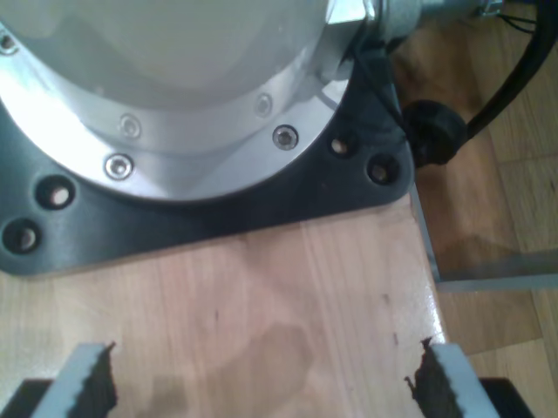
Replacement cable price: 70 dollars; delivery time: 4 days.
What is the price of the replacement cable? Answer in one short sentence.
The replacement cable costs 70 dollars.
How far back from the lens is the spot at pixel column 37, row 293?
0.173 metres
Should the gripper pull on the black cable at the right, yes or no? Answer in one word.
No
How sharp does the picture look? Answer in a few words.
Slightly soft and grainy
How far into the scene is the wooden table at column 262, row 297, counting from the camera?
0.181 metres
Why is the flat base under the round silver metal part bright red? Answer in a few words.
It isn't red; it's black.
I'd like the distance from the camera to the spot at pixel column 376, row 390.
0.180 metres
